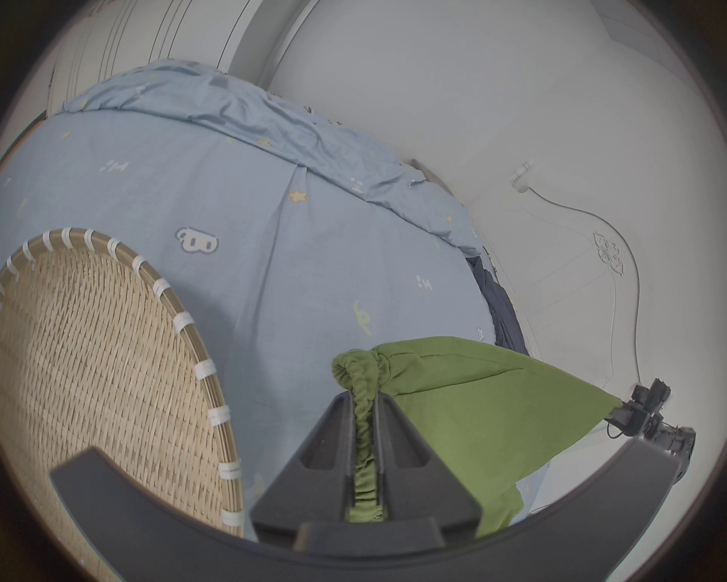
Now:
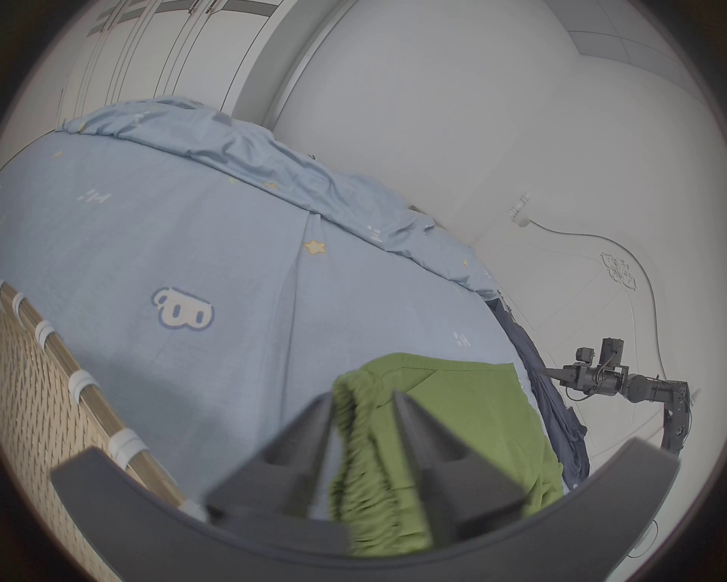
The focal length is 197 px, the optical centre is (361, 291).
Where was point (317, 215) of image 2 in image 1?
[304, 168]
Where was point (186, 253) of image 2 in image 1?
[197, 203]
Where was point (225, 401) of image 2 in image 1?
[223, 295]
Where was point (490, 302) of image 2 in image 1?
[470, 260]
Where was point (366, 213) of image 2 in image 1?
[350, 166]
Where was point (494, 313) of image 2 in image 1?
[472, 269]
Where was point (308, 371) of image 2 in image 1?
[281, 282]
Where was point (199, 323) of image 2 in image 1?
[208, 249]
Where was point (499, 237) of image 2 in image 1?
[496, 200]
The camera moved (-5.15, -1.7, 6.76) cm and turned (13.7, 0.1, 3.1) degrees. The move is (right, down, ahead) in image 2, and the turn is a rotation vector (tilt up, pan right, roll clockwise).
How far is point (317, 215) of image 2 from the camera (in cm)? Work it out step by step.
Match in image 1: (304, 168)
Lens distortion: too large to triangulate
Depth ≈ 35.7 cm
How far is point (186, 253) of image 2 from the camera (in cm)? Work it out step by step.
Match in image 1: (197, 203)
Lens distortion: too large to triangulate
Depth ≈ 14.7 cm
